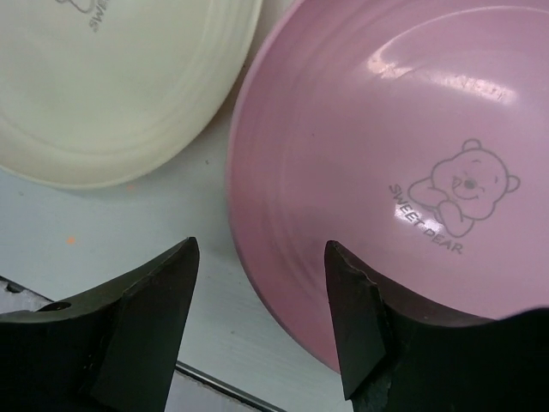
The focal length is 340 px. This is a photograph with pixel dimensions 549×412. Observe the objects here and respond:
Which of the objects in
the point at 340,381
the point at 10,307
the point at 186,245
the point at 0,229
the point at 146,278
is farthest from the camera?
the point at 10,307

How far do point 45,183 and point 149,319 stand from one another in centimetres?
11.6

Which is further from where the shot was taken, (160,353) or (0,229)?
(0,229)

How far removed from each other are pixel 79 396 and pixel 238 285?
0.413 feet

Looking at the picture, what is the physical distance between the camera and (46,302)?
229 millimetres

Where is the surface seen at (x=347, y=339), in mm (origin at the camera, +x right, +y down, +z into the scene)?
(23, 40, 105)

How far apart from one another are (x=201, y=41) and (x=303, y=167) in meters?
0.07

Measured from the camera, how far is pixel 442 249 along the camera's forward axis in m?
0.16

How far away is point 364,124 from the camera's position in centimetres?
14.8

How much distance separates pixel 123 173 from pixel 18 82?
0.08 meters

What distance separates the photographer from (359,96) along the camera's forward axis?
145mm

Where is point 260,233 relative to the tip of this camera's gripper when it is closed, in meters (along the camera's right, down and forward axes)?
(0.000, -0.006, 0.009)

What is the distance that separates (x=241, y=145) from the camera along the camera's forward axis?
14.4cm

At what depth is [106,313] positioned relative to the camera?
2.80 inches

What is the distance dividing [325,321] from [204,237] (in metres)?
0.08

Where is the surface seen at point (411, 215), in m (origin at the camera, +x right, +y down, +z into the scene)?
(0.064, 0.002, 0.156)

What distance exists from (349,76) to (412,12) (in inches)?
1.29

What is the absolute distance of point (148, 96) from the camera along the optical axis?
163 millimetres

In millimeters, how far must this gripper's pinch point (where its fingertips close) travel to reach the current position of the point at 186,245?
33

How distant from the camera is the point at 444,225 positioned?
0.15m

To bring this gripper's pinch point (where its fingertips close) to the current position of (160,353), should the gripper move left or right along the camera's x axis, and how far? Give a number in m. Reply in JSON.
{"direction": "left", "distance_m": 0.029}

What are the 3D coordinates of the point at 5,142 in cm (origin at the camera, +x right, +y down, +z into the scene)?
(-14.1, -3.6, 17.4)

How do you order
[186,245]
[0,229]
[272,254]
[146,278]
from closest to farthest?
[146,278], [186,245], [272,254], [0,229]

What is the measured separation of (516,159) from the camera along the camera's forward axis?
0.457 ft

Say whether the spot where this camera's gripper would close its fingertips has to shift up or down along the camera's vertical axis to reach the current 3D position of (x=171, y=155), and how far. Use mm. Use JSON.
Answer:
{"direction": "up", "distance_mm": 41}

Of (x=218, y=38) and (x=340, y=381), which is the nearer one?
(x=218, y=38)

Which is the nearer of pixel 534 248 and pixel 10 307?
pixel 534 248
